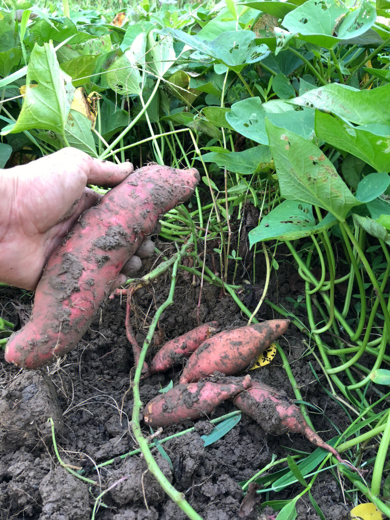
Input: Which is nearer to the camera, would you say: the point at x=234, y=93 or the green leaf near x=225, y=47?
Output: green leaf near x=225, y=47
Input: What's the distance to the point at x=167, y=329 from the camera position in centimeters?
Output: 59.4
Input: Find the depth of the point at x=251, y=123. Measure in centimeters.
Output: 49.4
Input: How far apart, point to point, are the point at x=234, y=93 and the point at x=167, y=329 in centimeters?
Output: 32.2
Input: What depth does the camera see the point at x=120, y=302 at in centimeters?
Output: 61.2
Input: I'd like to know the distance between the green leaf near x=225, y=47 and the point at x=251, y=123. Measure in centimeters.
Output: 10.7
